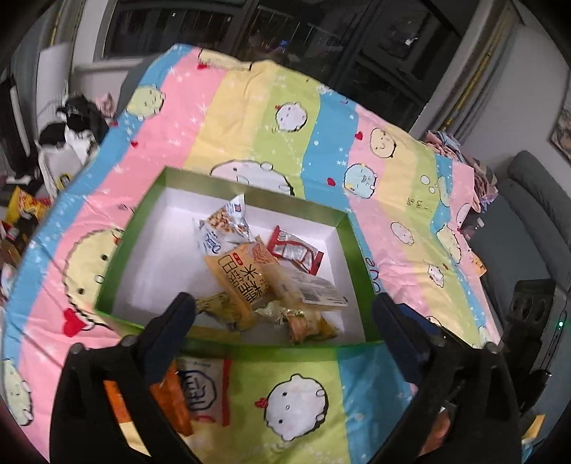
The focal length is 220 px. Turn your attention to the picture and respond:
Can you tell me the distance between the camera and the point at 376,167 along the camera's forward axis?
552 mm

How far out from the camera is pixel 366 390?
205 mm

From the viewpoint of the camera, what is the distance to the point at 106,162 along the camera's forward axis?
268 millimetres

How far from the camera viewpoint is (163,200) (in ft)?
0.870

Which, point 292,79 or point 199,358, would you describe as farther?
point 292,79

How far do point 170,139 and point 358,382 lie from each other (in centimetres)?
51.2

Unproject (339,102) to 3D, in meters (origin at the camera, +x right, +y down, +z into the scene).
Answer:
(0.142, -0.349, 0.498)

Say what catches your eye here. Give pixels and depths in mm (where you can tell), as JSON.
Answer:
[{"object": "grey sofa", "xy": [535, 221]}, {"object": "quilt", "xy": [249, 118], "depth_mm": 418}]

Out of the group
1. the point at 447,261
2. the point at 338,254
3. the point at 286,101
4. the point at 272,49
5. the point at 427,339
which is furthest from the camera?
the point at 272,49

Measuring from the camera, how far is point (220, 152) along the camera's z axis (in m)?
0.418

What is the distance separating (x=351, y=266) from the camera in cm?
28.3

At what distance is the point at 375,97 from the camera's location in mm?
1156

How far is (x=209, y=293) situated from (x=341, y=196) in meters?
0.382

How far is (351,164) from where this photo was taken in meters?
0.530

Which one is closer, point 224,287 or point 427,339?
point 427,339

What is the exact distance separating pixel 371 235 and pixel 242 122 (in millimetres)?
362

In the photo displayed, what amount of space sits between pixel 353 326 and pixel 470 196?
2.564 feet

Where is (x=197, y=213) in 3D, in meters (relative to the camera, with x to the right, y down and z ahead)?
(-0.128, -0.029, 0.298)
